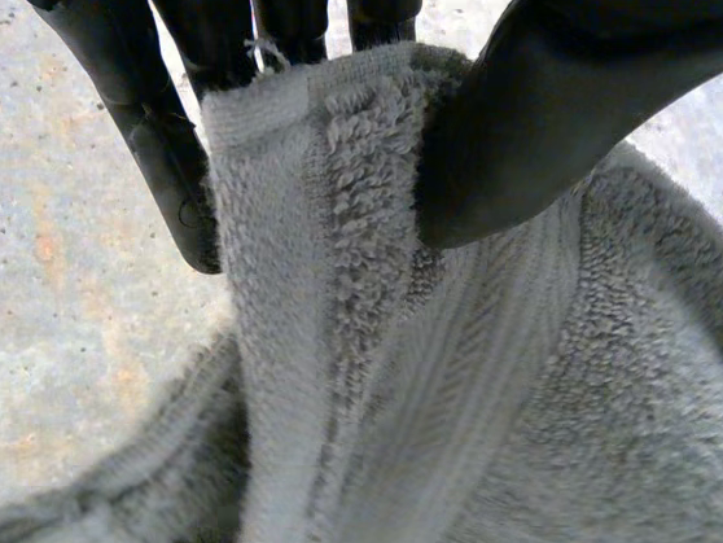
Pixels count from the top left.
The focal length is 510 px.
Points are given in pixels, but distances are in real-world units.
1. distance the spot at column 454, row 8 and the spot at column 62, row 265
about 64.6 cm
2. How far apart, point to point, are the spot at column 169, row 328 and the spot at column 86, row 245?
about 11.7 cm
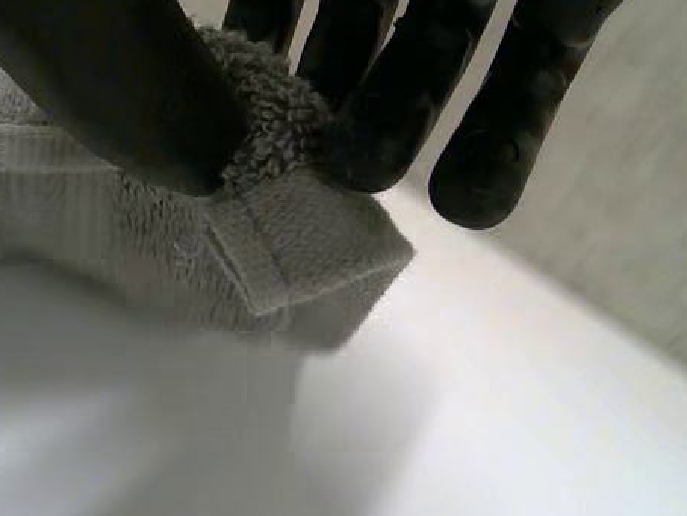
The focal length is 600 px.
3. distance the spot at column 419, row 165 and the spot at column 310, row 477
about 36.1 cm
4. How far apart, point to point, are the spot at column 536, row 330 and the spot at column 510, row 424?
about 11.7 cm
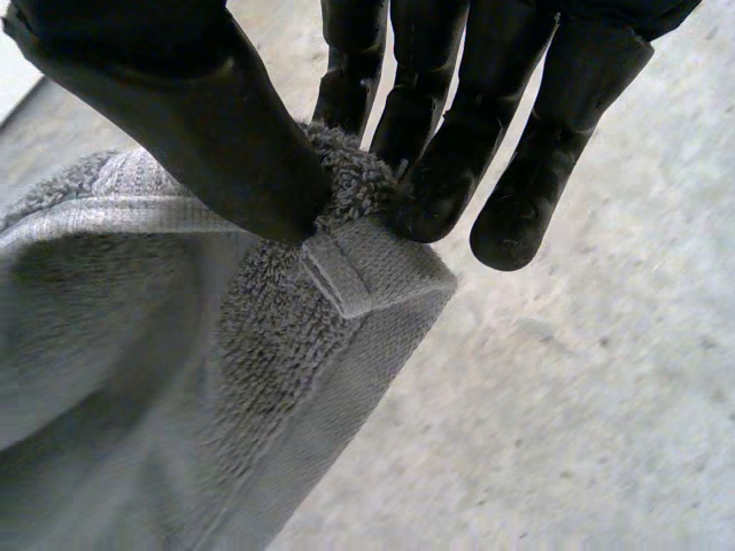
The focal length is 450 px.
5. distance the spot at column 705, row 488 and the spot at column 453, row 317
about 30.6 cm
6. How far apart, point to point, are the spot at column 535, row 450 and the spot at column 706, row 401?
about 18.7 cm
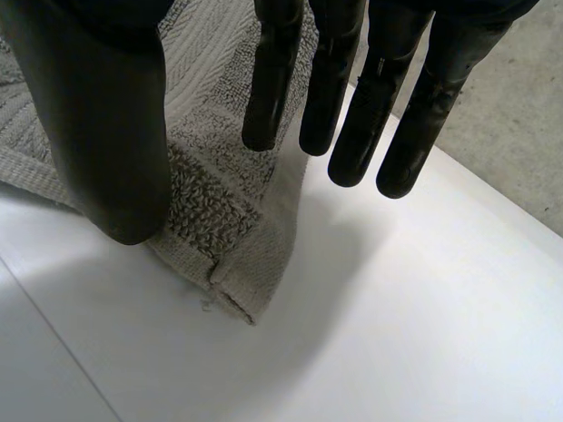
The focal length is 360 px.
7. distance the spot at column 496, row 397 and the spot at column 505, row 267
about 15.5 cm
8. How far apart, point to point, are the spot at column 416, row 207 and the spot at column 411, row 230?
about 4.2 cm
